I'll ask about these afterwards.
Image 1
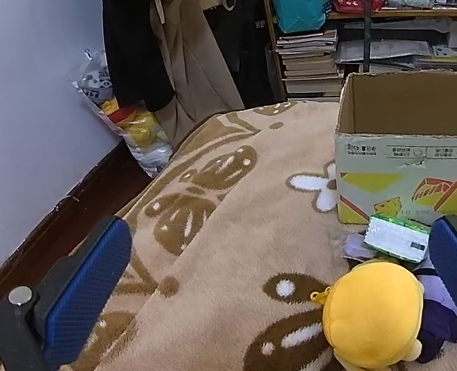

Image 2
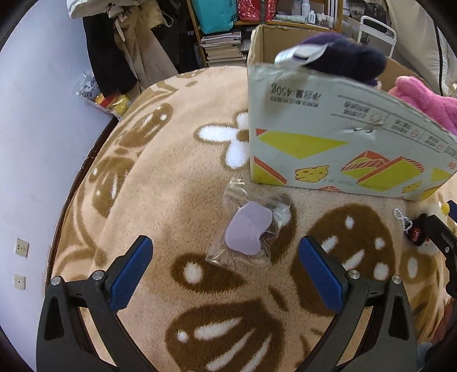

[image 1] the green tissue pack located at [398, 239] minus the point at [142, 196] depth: -0.267 m
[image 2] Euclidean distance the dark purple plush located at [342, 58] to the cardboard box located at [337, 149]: 0.062 m
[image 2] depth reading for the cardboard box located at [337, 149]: 0.097 m
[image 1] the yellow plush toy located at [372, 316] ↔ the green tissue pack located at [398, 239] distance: 0.067 m
